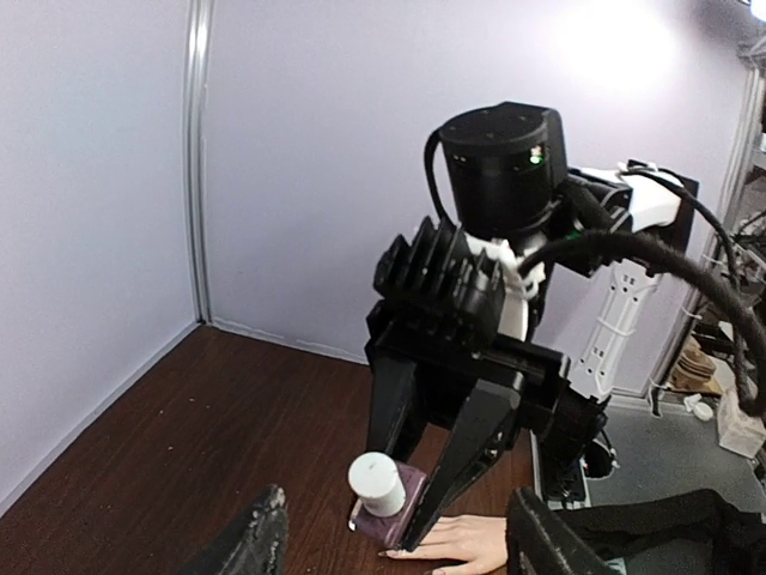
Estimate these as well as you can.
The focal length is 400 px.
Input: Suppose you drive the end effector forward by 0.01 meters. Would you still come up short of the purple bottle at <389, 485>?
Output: Yes
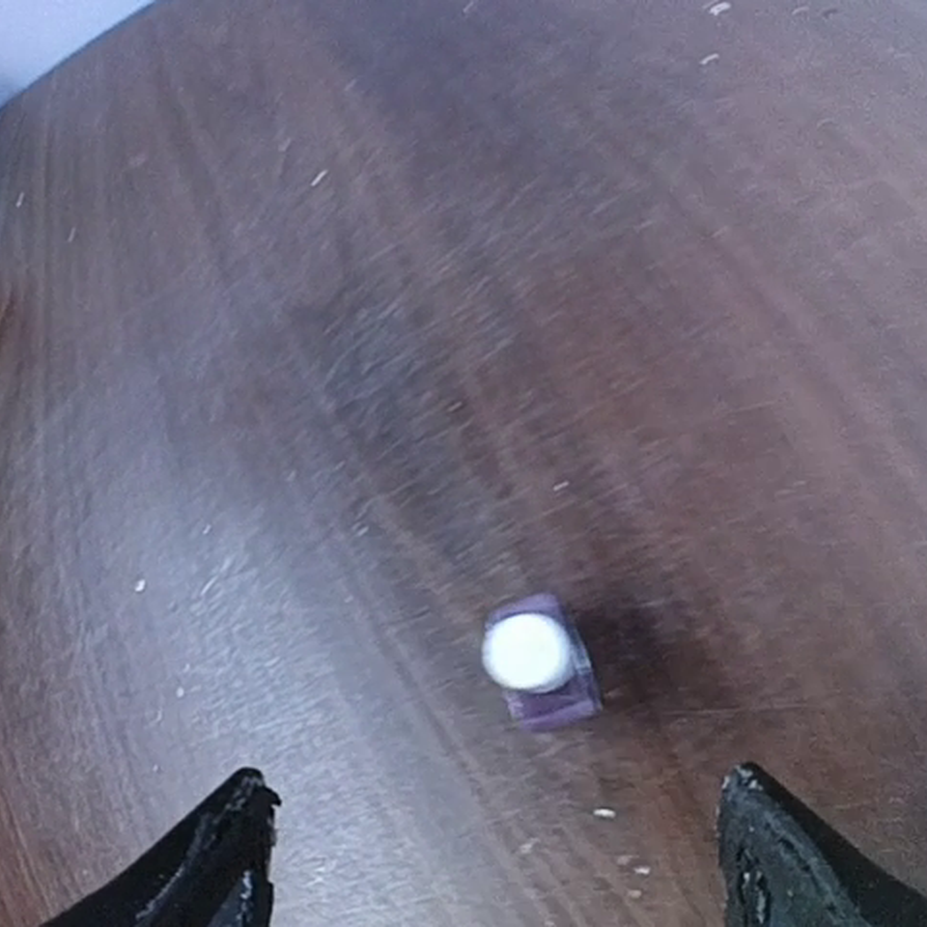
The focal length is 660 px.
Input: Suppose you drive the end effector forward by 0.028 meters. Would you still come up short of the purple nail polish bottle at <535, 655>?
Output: Yes
